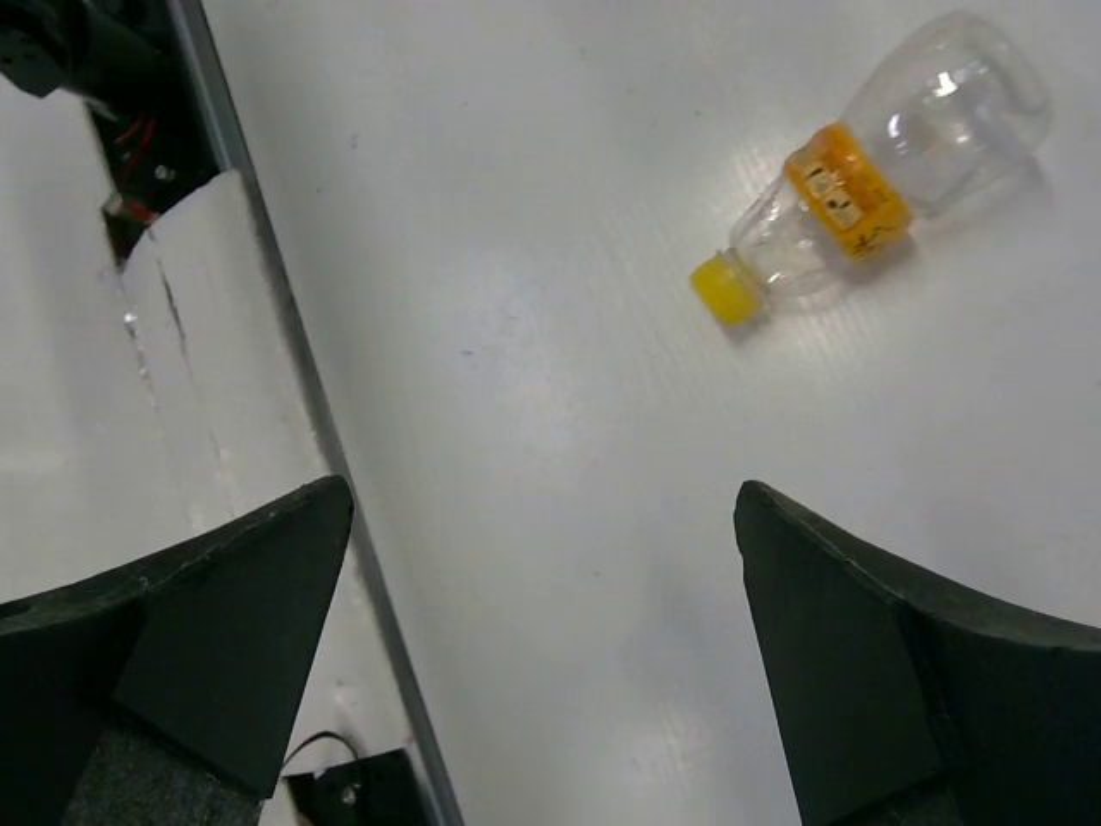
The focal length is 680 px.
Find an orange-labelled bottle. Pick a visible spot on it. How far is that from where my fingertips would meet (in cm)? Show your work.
Where the fingertips would meet: pixel (539, 495), depth ≈ 14.9 cm
Orange-labelled bottle: pixel (861, 181), depth ≈ 26.6 cm
Forward = object depth - fingertip depth = 26.6 - 14.9 = 11.7 cm
Right of the fingertips ≈ 12.3 cm
Down from the fingertips ≈ -10.9 cm
Distance = sqrt(forward^2 + right^2 + down^2) = sqrt(11.7^2 + 12.3^2 + (-10.9)^2) = 20.2 cm
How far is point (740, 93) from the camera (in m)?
0.334
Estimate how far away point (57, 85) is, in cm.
44.3
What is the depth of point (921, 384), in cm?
30.0
